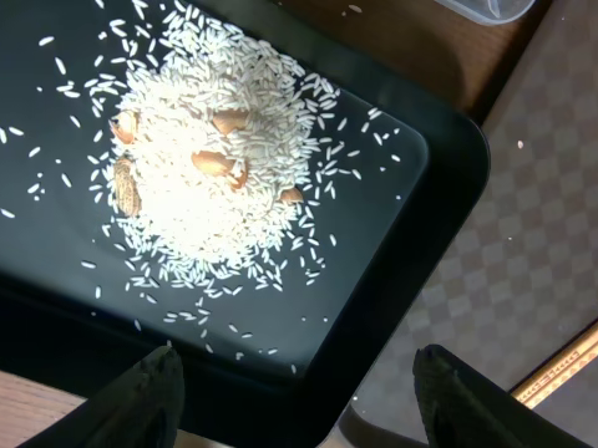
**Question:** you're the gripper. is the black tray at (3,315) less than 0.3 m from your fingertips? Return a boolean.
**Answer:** true

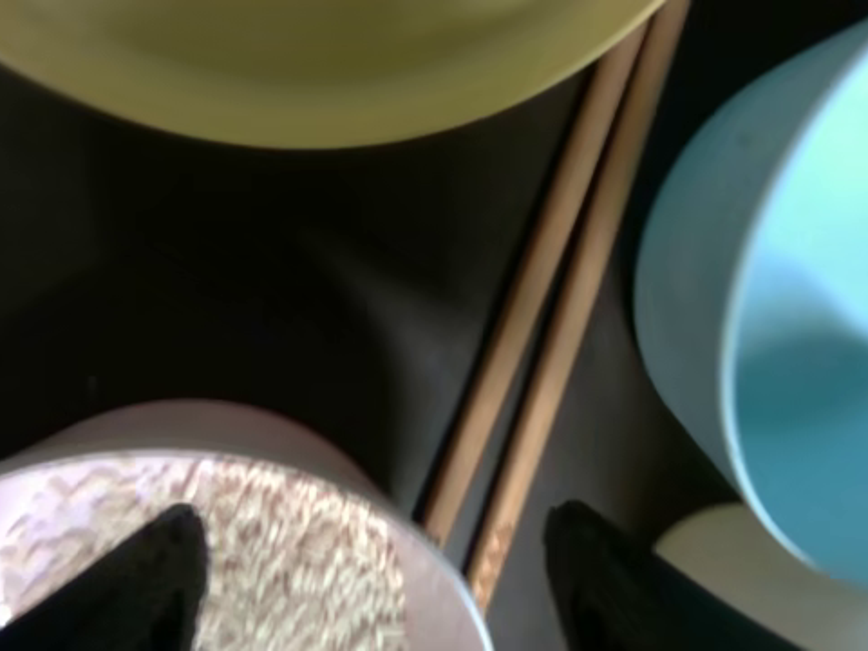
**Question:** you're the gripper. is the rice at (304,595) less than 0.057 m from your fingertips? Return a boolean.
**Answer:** true

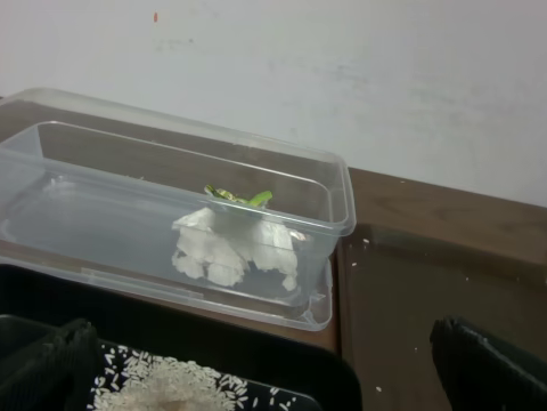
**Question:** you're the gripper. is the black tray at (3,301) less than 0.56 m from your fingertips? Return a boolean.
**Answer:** true

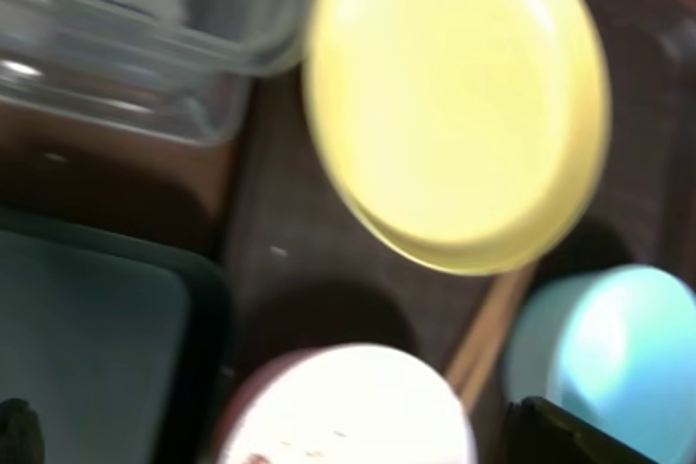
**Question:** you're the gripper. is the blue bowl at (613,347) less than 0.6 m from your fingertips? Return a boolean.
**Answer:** true

